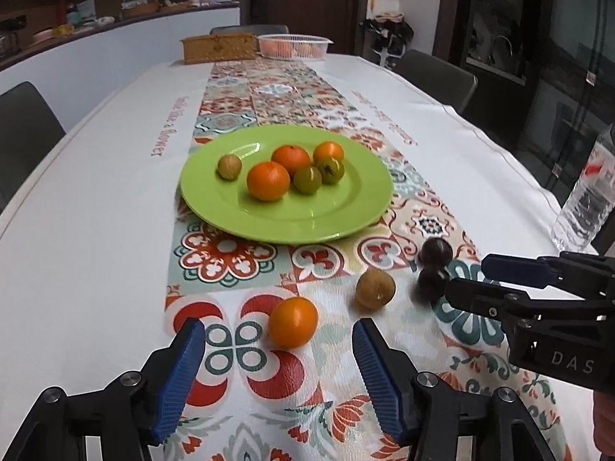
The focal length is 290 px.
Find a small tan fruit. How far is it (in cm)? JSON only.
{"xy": [375, 289], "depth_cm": 18.9}
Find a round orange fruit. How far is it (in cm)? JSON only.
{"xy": [294, 320], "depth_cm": 17.0}
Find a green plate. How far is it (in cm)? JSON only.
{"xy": [341, 210], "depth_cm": 26.3}
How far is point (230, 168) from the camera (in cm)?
28.9
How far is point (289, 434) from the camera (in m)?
0.143
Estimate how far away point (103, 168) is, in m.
0.343
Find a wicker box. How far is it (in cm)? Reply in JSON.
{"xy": [212, 47], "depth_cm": 80.0}
